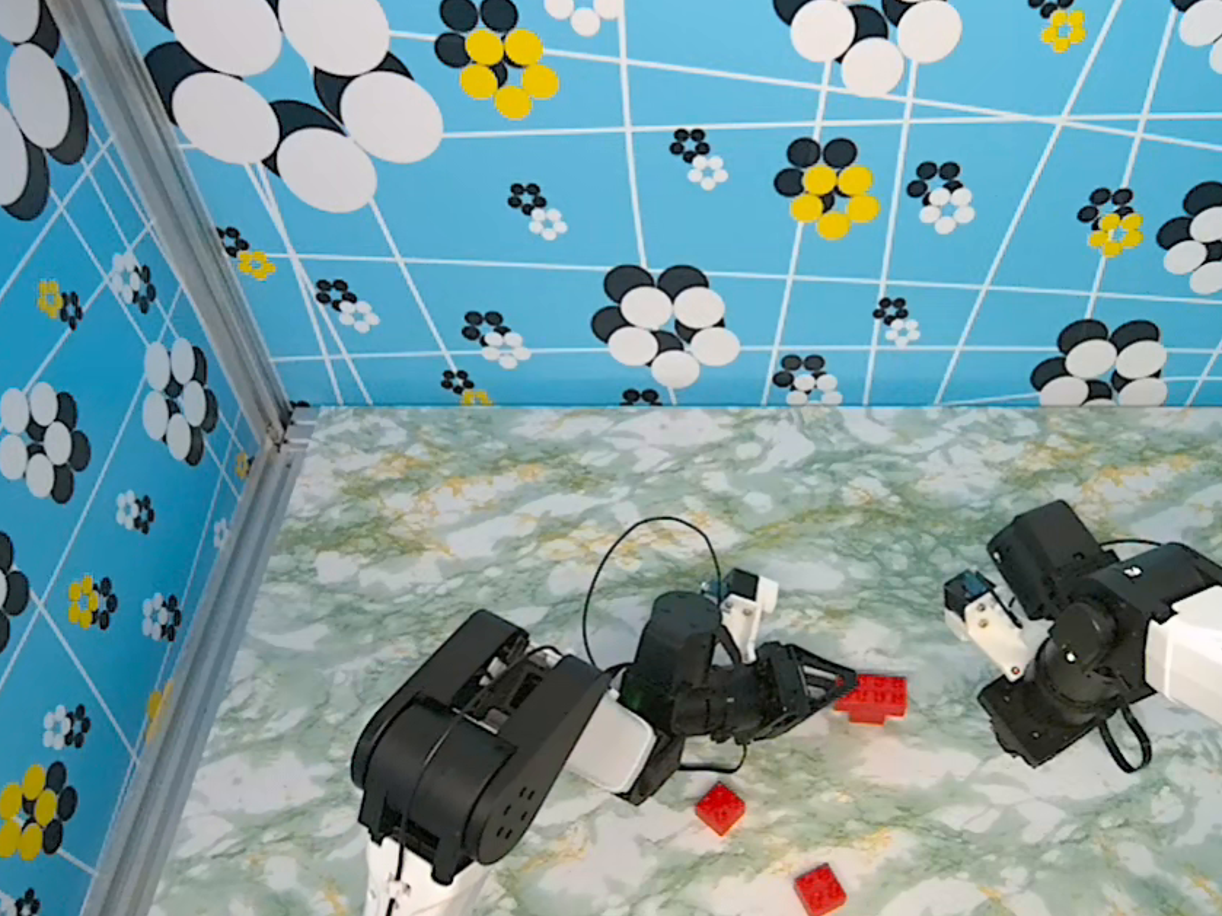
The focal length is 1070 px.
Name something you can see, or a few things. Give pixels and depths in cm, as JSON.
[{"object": "red lego brick", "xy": [721, 807], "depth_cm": 91.3}, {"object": "small red lego brick", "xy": [822, 894], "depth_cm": 86.3}]
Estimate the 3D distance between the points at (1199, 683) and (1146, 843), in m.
0.39
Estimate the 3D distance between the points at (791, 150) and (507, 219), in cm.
29.2
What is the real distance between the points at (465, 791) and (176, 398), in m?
0.71
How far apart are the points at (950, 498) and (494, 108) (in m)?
0.60
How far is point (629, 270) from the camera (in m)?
1.11
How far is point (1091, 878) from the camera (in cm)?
89.3
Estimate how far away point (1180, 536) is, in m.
1.12
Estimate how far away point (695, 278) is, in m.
1.14
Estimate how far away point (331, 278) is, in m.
1.13
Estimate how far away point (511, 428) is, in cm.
122.1
